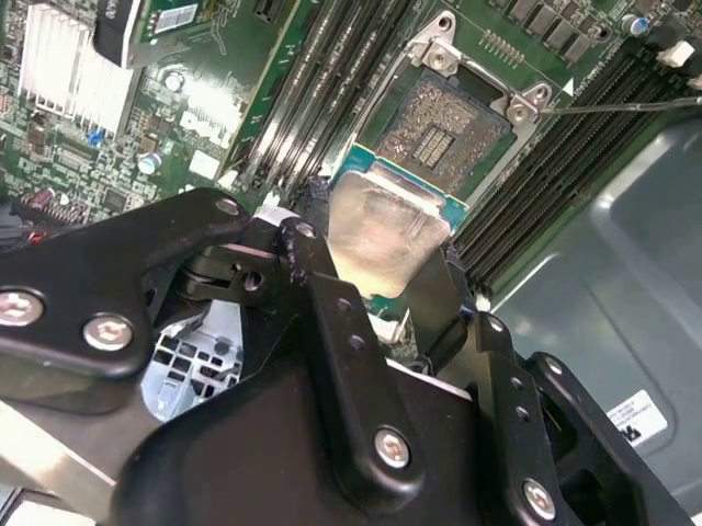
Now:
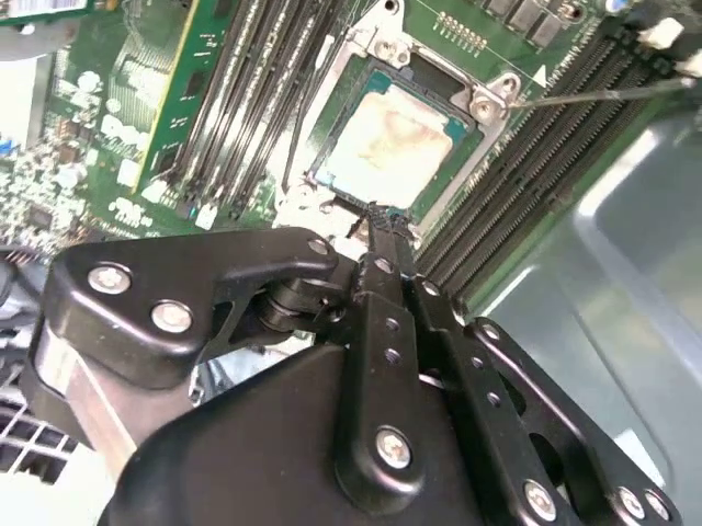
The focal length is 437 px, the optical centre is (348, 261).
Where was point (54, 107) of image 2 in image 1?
[140, 103]
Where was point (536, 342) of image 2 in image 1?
[557, 320]
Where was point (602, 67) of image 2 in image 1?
[623, 80]
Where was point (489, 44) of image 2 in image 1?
[526, 58]
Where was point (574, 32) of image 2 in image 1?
[600, 49]
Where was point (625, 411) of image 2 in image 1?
[640, 377]
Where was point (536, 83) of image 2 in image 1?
[565, 93]
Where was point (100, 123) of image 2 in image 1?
[179, 117]
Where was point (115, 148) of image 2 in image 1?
[190, 140]
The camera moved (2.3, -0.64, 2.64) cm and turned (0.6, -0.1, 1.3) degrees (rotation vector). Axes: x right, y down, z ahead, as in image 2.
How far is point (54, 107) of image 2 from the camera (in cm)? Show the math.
In image 1: (140, 103)
Lens distortion: small
With the camera's turn undone = (140, 103) rotated by (-0.6, 0.1, -1.3) degrees = (138, 113)
Shift in x = 138 - 54 = 84 px
Pixels from centre = 138 - 348 = -210 px
Depth = (focal length * move right - pixels from centre * move ahead) / shift = (437 * 2.3 - (-210) * 2.64) / 84 = (1005.1 - (-554.4)) / 84 = 1559.5 / 84 = 18.6 cm
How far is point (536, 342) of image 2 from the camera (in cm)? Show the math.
In image 1: (557, 320)
Lens distortion: small
With the camera's turn undone = (557, 320) rotated by (-0.6, 0.1, -1.3) degrees = (560, 320)
Shift in x = 560 - 536 = 24 px
Pixels from centre = 560 - 348 = 212 px
Depth = (focal length * move right - pixels from centre * move ahead) / shift = (437 * 2.3 - 212 * 2.64) / 24 = (1005.1 - 559.68) / 24 = 445.42 / 24 = 18.6 cm
